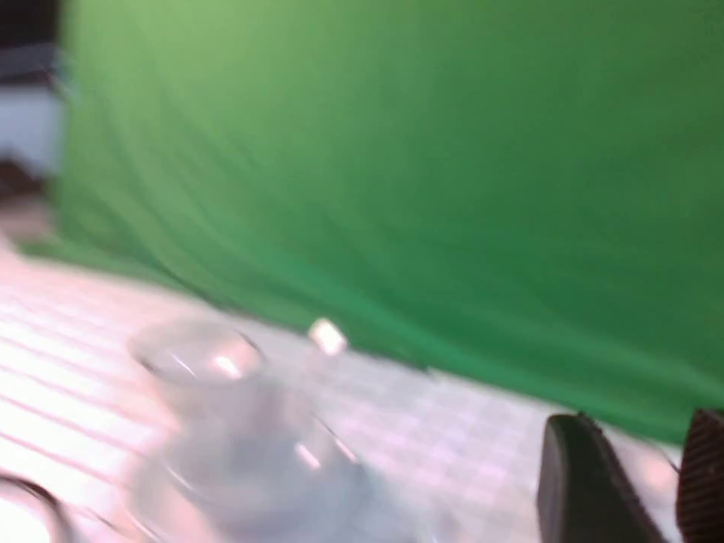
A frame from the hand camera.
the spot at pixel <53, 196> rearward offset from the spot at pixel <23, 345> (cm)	27.8
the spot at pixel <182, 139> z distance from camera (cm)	86.7
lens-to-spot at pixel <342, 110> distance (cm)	75.3
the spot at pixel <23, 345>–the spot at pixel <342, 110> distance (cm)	41.2
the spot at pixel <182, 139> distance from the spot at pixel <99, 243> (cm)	21.7
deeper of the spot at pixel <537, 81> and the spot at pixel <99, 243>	spot at pixel <99, 243>
